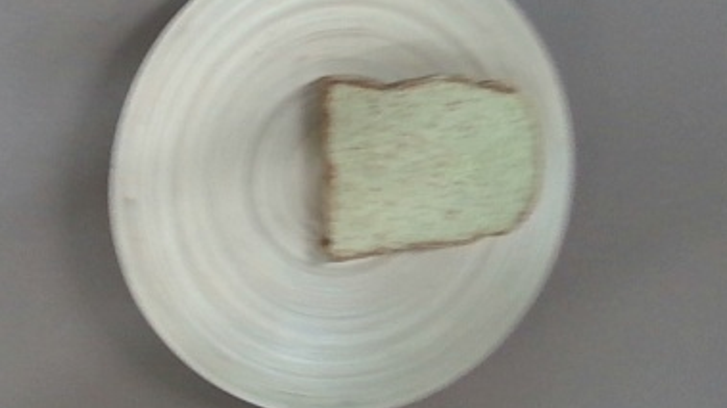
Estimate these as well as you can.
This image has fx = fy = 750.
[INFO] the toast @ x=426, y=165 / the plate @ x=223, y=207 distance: 13.3 cm
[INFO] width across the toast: 14.4 cm
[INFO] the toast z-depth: 47.9 cm
